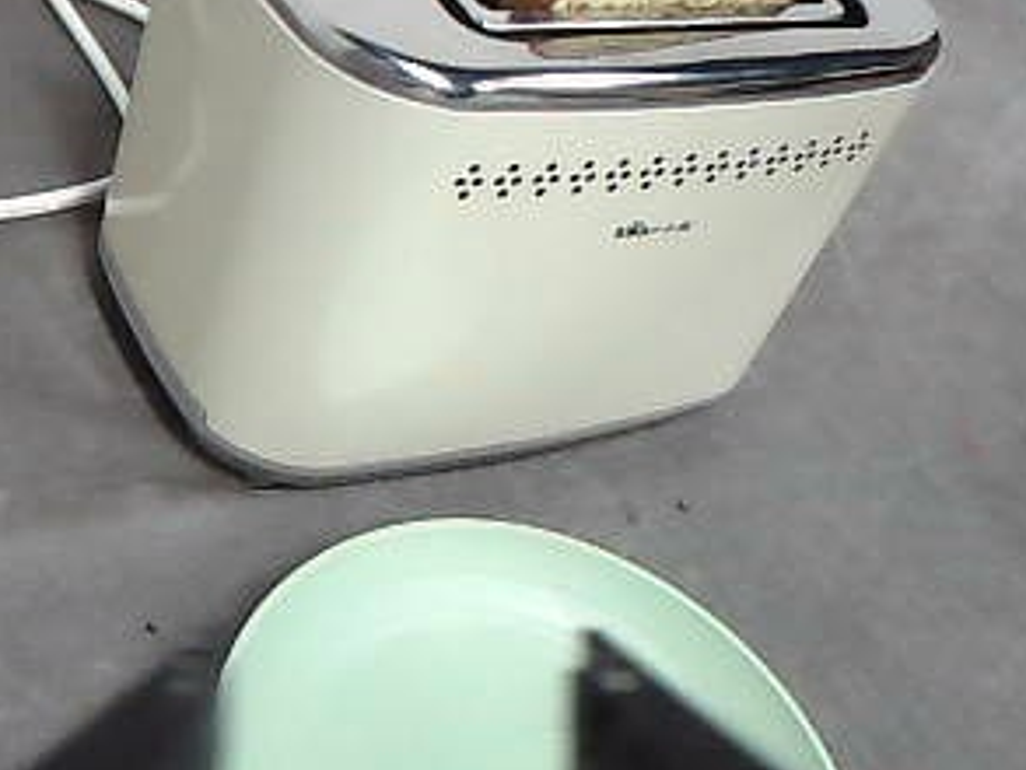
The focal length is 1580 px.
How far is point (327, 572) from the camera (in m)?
0.491
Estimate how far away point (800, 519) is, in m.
0.610
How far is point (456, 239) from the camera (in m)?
0.461
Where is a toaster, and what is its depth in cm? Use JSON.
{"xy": [425, 222], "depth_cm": 45.1}
